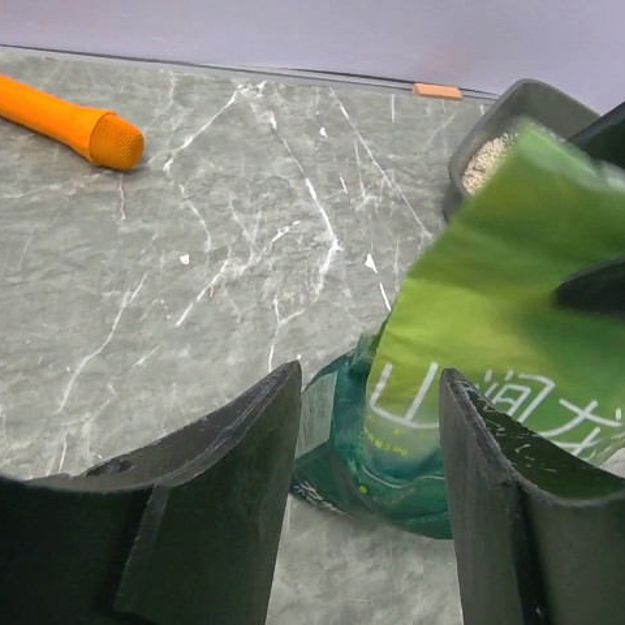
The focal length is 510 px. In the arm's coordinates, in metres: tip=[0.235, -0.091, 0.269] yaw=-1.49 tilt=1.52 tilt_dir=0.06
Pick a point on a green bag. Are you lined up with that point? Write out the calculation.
Green bag: at (474, 311)
Going straight down, the gripper lands at: (254, 550)
Offset right in the image ≈ 0.050 m
Offset up in the image ≈ 0.052 m
Image right, in the arm's axes = (cos(yaw), sin(yaw)) = (cos(-1.49), sin(-1.49)) = (0.081, -0.997)
Image up, in the arm's axes = (-sin(yaw), cos(yaw)) = (0.997, 0.081)
Move = offset right × image right + offset up × image up = 0.050 × (0.081, -0.997) + 0.052 × (0.997, 0.081) = (0.056, -0.046) m
Target = tip + move = (0.235, -0.091) + (0.056, -0.046) = (0.291, -0.137) m
Length of the move = √(0.056² + (-0.046)²) = 0.072 m
Lined up (within 0.02 m)? 0.072 ≥ 0.02, so no
